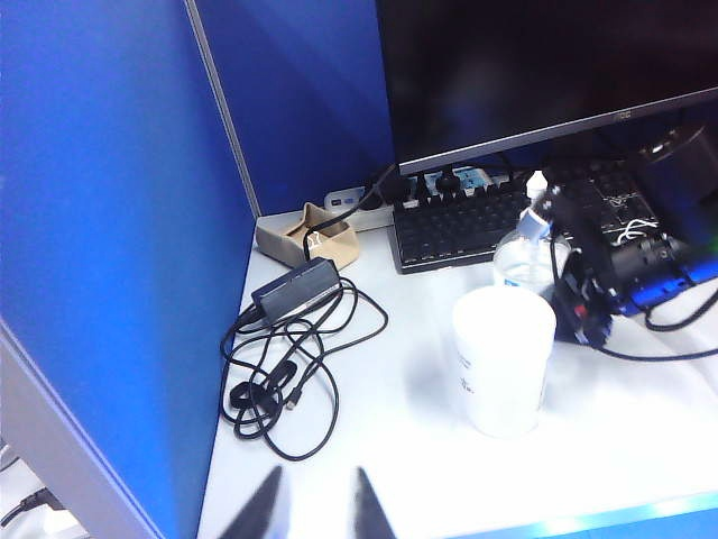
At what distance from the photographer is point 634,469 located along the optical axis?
0.432 meters

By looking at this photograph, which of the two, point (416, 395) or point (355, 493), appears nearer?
point (355, 493)

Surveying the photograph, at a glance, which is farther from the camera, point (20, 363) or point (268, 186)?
point (268, 186)

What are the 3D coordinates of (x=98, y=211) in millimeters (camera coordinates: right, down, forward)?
(-189, -41, 357)

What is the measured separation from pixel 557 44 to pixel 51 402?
0.619 m

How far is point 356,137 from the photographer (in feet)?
2.762

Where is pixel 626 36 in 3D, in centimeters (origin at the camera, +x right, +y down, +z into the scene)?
(31.4, -28.6, 62.3)

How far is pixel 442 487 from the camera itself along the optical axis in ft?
1.462

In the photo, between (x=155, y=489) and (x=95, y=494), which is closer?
(x=95, y=494)

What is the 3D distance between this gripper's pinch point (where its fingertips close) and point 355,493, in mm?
392

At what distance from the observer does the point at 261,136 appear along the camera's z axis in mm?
820

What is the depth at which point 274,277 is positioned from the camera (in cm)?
74.3

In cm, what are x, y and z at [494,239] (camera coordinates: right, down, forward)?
(16.9, -4.2, 68.4)

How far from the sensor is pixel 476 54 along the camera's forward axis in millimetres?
593

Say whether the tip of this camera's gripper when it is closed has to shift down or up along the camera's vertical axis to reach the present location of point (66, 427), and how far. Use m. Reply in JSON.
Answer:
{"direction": "down", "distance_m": 0.050}

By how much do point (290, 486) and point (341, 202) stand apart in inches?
18.66

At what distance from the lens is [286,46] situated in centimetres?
75.0

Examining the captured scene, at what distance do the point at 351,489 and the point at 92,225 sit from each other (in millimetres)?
305

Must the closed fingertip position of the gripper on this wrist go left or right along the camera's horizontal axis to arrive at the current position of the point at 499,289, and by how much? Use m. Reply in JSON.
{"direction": "right", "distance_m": 0.125}

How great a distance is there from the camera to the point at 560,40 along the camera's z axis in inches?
23.91

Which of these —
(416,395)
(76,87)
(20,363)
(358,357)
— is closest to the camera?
(20,363)

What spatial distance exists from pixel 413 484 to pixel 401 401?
0.093m

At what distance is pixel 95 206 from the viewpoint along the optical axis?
35.7 centimetres

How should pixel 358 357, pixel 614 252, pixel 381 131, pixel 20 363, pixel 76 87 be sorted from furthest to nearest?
1. pixel 381 131
2. pixel 358 357
3. pixel 614 252
4. pixel 76 87
5. pixel 20 363

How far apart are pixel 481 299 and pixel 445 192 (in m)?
0.372

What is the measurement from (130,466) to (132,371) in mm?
66

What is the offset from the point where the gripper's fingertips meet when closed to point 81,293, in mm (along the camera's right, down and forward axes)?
(-170, -24, 224)
